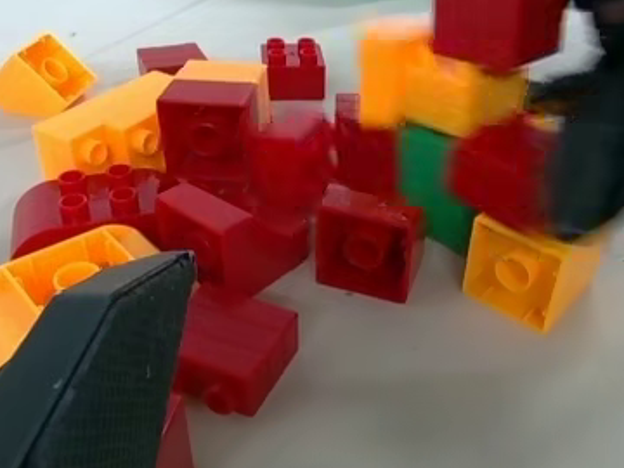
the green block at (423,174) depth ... 22.0 centimeters
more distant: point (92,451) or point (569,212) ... point (569,212)
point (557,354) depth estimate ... 18.8 centimeters
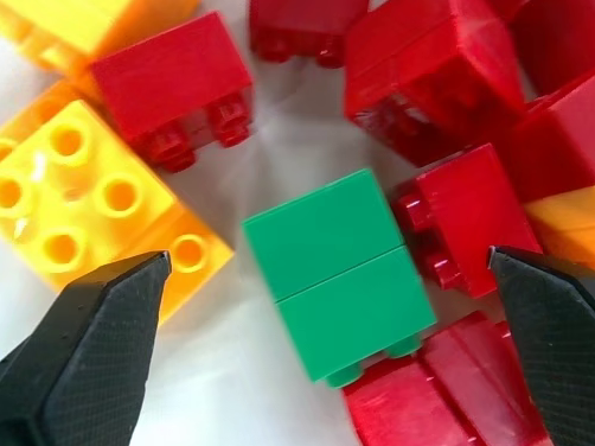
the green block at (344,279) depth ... 10.1 centimeters
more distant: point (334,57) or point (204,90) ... point (334,57)
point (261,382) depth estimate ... 11.9 centimeters
